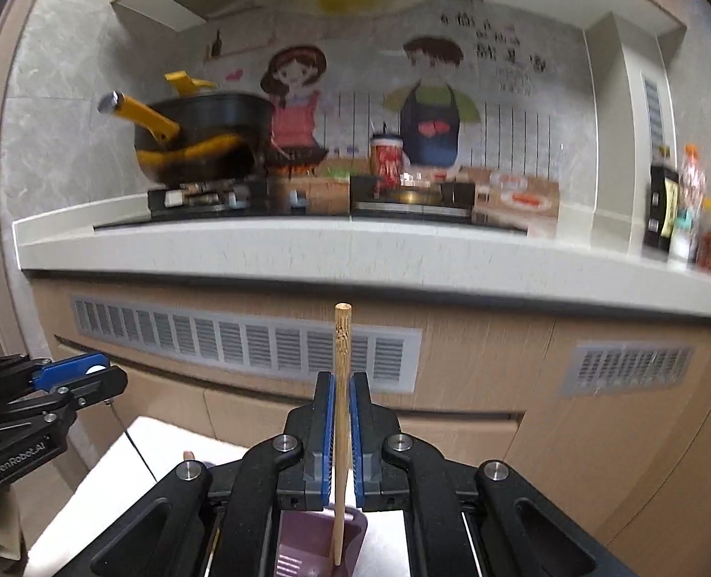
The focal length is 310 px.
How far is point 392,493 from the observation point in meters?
0.063

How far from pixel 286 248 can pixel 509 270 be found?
0.675 feet

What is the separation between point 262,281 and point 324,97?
0.672 metres

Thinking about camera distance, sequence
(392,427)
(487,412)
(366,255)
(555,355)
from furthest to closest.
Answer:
(487,412), (555,355), (366,255), (392,427)

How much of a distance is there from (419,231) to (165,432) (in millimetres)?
488

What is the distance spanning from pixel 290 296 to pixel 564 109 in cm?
92.2

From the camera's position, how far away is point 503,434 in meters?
0.345

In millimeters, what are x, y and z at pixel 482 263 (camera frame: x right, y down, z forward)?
(113, -23, 262)

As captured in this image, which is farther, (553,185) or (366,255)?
(553,185)

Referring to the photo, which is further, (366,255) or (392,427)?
(366,255)

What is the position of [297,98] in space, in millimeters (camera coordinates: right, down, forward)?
(-157, -538, 757)

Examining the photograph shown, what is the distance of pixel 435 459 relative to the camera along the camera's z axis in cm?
6.9

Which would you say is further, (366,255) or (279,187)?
(279,187)

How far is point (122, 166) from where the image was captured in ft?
2.172

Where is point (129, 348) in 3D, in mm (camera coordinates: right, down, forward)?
(-356, 93, 394)

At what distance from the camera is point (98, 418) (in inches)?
19.41

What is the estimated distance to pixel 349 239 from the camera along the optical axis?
10.76 inches

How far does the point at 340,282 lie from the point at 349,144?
0.629 m

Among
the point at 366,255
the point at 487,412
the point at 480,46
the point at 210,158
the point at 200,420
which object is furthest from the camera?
the point at 480,46

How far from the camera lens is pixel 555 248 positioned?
24.6cm

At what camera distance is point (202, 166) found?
0.490 metres

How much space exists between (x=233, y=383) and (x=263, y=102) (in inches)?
20.11

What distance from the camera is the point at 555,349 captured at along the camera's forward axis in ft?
0.989
